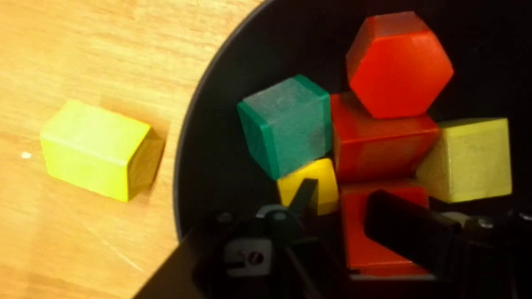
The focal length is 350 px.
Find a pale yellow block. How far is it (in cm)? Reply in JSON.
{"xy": [463, 171], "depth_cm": 14.5}
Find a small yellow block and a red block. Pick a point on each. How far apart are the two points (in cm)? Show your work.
Small yellow block: at (101, 146), depth ≈ 15.6 cm
Red block: at (400, 71), depth ≈ 13.6 cm
Difference across the image ≈ 13.1 cm
Depth difference = 15.6 - 13.6 = 2.0 cm
Distance = √(difference across the image² + depth difference²) = √(13.1² + 2.0²) = 13.3 cm
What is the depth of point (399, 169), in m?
0.166
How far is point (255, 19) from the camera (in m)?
0.119
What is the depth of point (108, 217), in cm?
19.8
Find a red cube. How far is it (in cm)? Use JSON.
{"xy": [371, 258], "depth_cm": 15.7}
